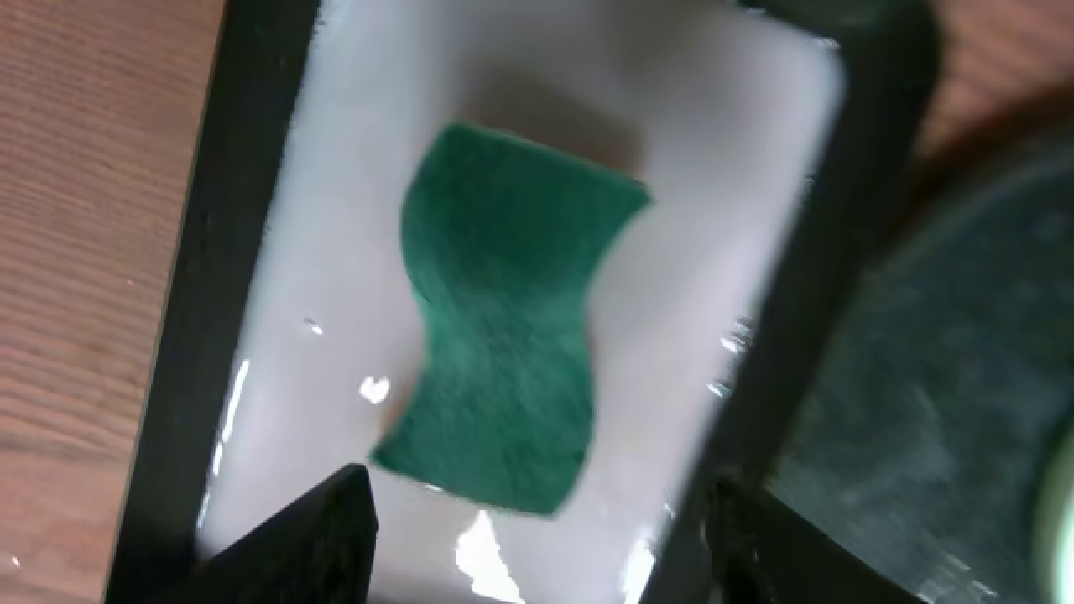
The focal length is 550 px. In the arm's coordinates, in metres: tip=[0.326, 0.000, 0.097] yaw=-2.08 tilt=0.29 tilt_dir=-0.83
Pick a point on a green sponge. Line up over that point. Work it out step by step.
Green sponge: at (502, 336)
Going straight down, the gripper lands at: (514, 366)
Gap right in the picture ≈ -0.004 m
Gap up in the picture ≈ 0.010 m
Picture right, in the arm's axes = (cos(yaw), sin(yaw)) = (cos(-2.08), sin(-2.08)) = (-0.487, -0.873)
Picture up, in the arm's axes = (-sin(yaw), cos(yaw)) = (0.873, -0.487)
Move = gap right × picture right + gap up × picture up = -0.004 × (-0.487, -0.873) + 0.010 × (0.873, -0.487) = (0.011, -0.001) m
Goal = tip + move = (0.326, 0.000) + (0.011, -0.001) = (0.337, -0.001) m
Distance to move = √(0.011² + (-0.001)²) = 0.011 m
Already lined up (within 0.02 m)? 0.011 < 0.02, so yes
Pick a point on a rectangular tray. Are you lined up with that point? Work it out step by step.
Rectangular tray: at (185, 336)
Going straight down, the gripper lands at: (514, 366)
Gap right in the picture ≈ -0.096 m
Gap up in the picture ≈ 0.012 m
Picture right, in the arm's axes = (cos(yaw), sin(yaw)) = (cos(-2.08), sin(-2.08)) = (-0.487, -0.873)
Picture up, in the arm's axes = (-sin(yaw), cos(yaw)) = (0.873, -0.487)
Move = gap right × picture right + gap up × picture up = -0.096 × (-0.487, -0.873) + 0.012 × (0.873, -0.487) = (0.057, 0.078) m
Goal = tip + move = (0.326, 0.000) + (0.057, 0.078) = (0.383, 0.078) m
Distance to move = √(0.057² + 0.078²) = 0.097 m
Lined up (within 0.02 m)? 0.097 ≥ 0.02, so no
